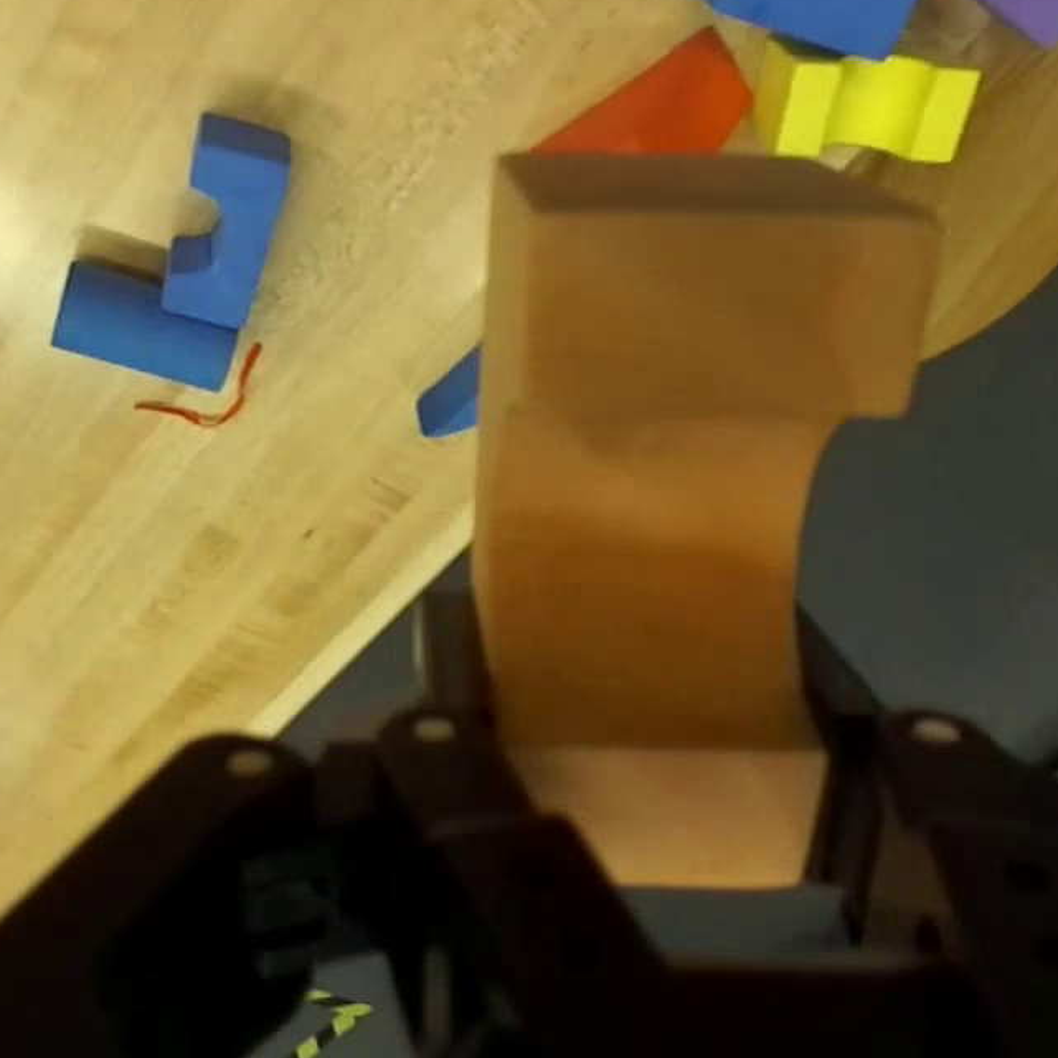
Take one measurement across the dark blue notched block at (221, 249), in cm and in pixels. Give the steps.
True size ≈ 8.2 cm
Edge pixels: (205, 320), (250, 124)
Apparent size = √((250 - 205)² + (320 - 124)²) = 201 px
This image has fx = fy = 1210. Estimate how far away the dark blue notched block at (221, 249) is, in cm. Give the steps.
Depth = focal length × true size / apparent size = 1210 × 8.2 / 201 = 49.4 cm
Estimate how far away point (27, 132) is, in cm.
50.0
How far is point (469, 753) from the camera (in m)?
0.12
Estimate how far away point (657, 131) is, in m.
0.49
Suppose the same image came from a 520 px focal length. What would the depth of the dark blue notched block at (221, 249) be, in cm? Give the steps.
Depth = focal length × true size / apparent size = 520 × 8.2 / 201 = 21.2 cm
